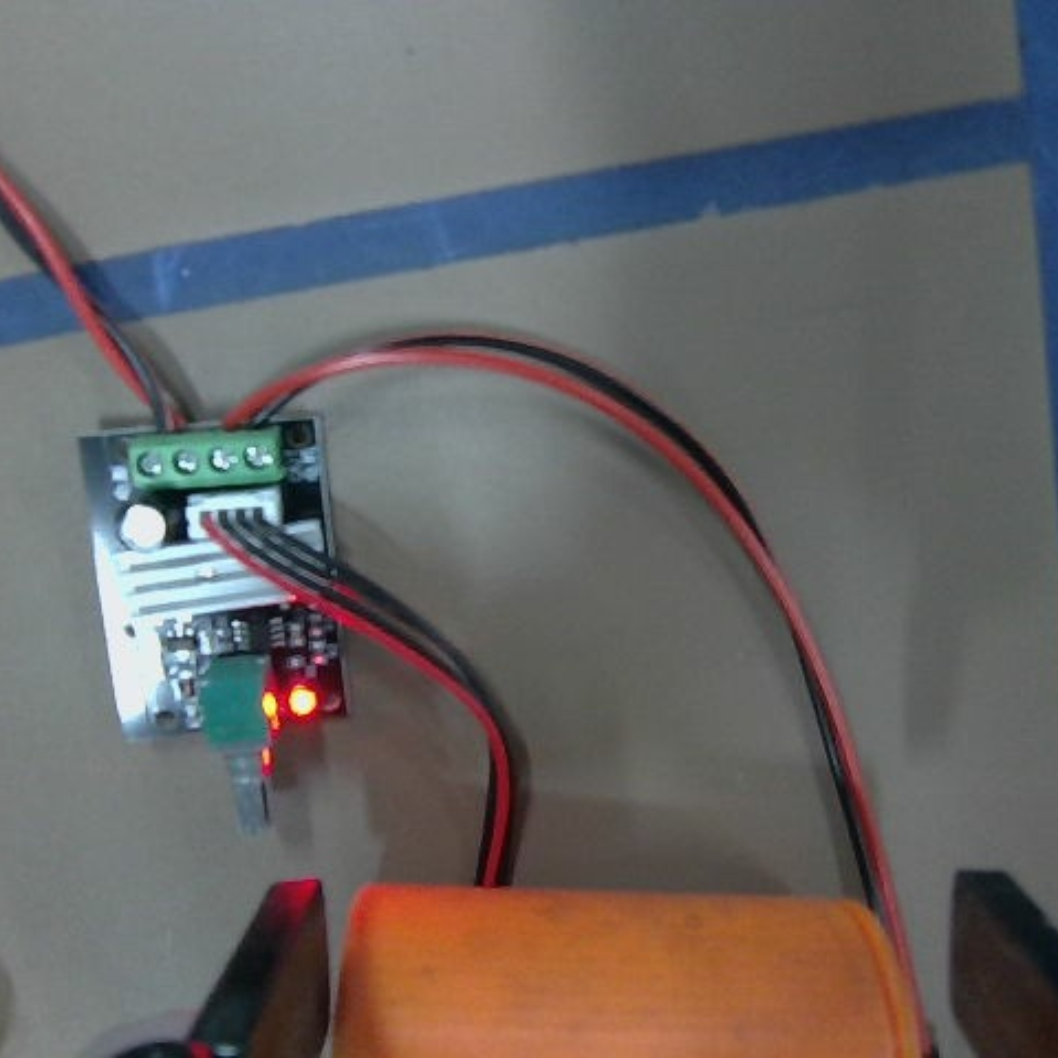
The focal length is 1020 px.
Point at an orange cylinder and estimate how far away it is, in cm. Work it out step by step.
Location: (452, 970)
Endpoints: (342, 972), (898, 972)
Size in the image = 898 − 342 = 556 px
Actual size ≈ 7.9 cm
Distance = focal length × actual size / size in the image = 1020 × 7.9 / 556 = 14.5 cm
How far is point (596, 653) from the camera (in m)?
0.171
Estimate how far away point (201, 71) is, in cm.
15.4
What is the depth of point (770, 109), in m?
0.157
